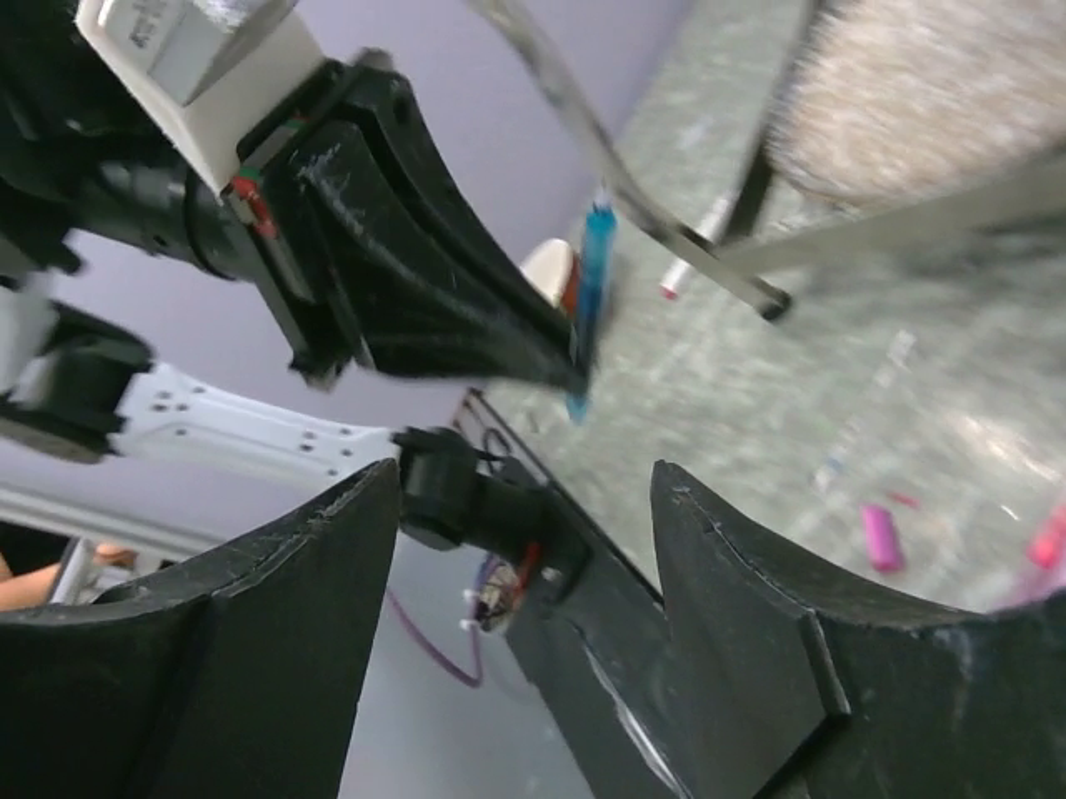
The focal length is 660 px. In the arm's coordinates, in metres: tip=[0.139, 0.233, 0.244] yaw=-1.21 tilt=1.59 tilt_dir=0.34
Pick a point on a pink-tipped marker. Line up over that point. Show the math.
Pink-tipped marker: at (883, 541)
Where the gripper would land: (1040, 679)
Offset right in the picture ≈ -0.036 m
Offset up in the picture ≈ 0.072 m
Picture right, in the arm's axes = (cos(yaw), sin(yaw)) = (cos(-1.21), sin(-1.21)) = (0.353, -0.936)
Picture up, in the arm's axes = (-sin(yaw), cos(yaw)) = (0.936, 0.353)
Move = offset right × picture right + offset up × picture up = -0.036 × (0.353, -0.936) + 0.072 × (0.936, 0.353) = (0.055, 0.059) m
Target = tip + move = (0.139, 0.233) + (0.055, 0.059) = (0.194, 0.292) m
Distance to move = √(0.055² + 0.059²) = 0.081 m
Lined up to begin with (within 0.02 m)? 0.081 ≥ 0.02, so no
